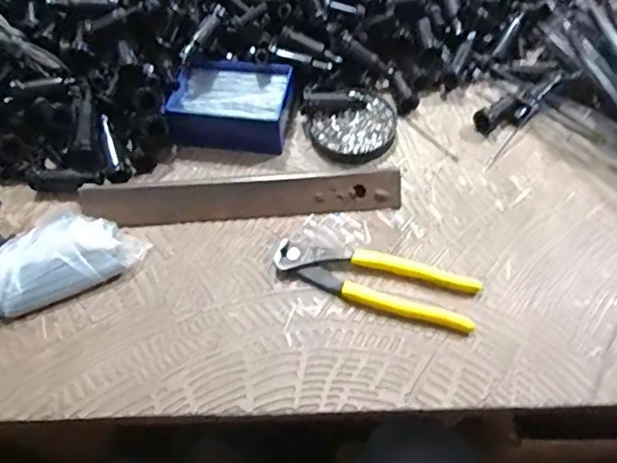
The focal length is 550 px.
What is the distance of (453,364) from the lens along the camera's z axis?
422 mm

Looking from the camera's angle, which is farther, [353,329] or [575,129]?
[575,129]

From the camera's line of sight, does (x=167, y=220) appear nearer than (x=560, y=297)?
No

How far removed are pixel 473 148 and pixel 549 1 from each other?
0.207 m

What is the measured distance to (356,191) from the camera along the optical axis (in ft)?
1.642

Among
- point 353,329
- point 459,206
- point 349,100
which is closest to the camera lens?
point 353,329

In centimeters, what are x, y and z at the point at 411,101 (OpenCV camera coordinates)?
(10.5, -13.2, 55.8)

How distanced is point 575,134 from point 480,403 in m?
0.298

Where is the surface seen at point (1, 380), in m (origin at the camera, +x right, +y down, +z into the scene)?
(-0.235, 0.114, 0.429)

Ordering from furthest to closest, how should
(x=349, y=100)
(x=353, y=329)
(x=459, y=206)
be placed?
1. (x=349, y=100)
2. (x=459, y=206)
3. (x=353, y=329)

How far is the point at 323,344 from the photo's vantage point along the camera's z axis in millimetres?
436

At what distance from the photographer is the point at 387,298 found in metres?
0.449

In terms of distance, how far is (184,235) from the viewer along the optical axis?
50.0 centimetres

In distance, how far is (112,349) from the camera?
440mm

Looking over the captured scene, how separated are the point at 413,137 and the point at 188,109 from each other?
0.725 ft

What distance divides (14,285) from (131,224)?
0.106 m

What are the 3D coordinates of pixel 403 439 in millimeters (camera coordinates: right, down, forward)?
(181, 399, 1055)

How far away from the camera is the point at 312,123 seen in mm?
556

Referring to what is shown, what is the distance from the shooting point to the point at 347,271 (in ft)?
1.533

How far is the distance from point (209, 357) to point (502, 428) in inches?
28.20

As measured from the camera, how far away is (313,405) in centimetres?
41.1

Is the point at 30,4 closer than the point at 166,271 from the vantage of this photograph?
No

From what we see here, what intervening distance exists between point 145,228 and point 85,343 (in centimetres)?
11.2
